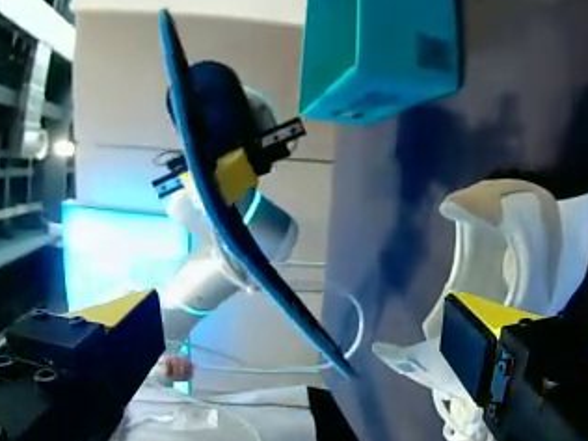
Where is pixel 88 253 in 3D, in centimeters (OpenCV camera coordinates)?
(-98.2, 19.3, 170.5)

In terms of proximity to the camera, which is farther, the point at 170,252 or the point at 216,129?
the point at 170,252

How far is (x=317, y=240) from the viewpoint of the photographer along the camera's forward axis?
7.162ft

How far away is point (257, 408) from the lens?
0.899 metres

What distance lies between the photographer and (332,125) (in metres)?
1.980

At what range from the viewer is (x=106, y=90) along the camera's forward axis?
170.2 cm

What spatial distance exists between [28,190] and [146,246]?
19.257 ft

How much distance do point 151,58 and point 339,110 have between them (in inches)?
53.58

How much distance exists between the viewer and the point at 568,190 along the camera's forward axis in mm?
273

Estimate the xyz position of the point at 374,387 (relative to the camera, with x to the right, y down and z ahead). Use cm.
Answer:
(14.4, 31.2, 66.6)

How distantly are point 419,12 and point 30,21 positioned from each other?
5.605m

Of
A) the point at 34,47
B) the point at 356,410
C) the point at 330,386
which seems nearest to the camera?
the point at 356,410

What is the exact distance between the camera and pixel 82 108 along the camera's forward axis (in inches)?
68.39

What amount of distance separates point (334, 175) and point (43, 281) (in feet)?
22.305

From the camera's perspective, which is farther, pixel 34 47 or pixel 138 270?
pixel 34 47

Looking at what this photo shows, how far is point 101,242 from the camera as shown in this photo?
1703mm

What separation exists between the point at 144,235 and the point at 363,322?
1287 millimetres

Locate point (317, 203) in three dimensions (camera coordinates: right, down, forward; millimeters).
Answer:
(127, -91, 2143)

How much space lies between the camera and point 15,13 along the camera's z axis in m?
3.556

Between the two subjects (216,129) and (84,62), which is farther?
(84,62)

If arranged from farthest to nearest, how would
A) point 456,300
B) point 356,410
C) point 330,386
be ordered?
1. point 330,386
2. point 356,410
3. point 456,300

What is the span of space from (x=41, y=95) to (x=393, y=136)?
6299mm

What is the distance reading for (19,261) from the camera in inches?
202.03
